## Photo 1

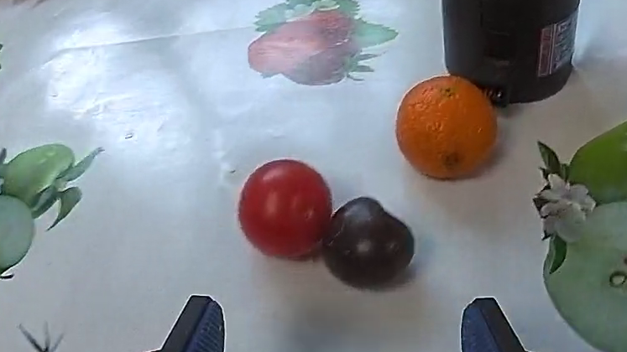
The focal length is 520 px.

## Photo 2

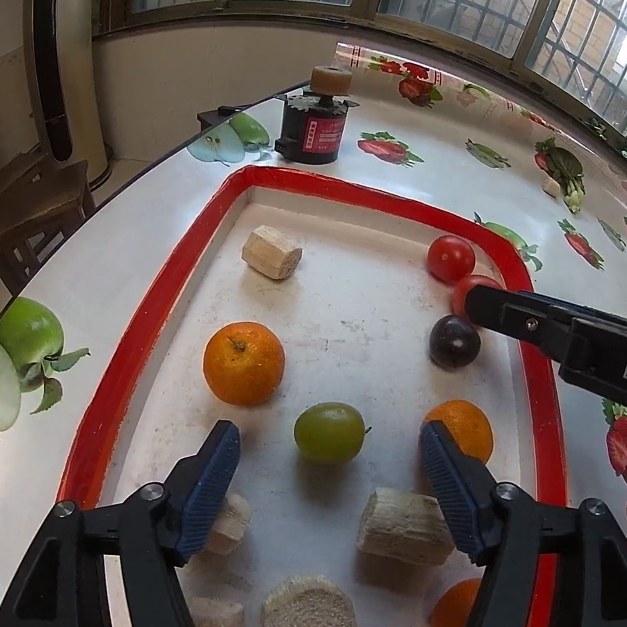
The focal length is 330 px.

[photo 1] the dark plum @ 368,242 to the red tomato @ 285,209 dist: 27 millimeters.
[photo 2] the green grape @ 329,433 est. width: 29 millimeters.
